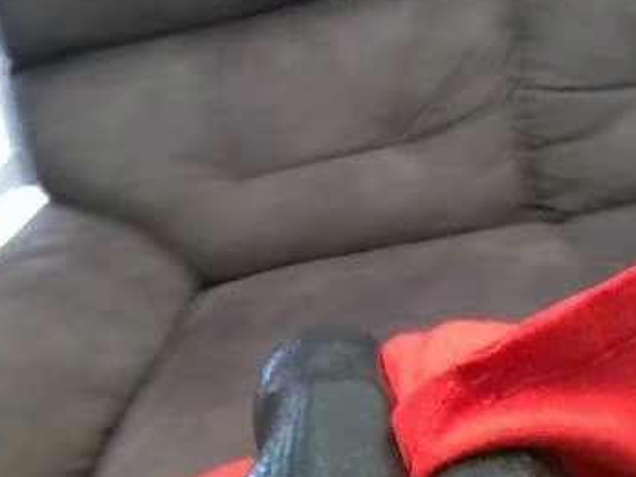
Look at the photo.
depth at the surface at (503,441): 6 cm.
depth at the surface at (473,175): 89 cm.
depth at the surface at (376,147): 90 cm.
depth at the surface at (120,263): 89 cm.
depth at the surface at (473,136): 89 cm.
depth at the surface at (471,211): 89 cm.
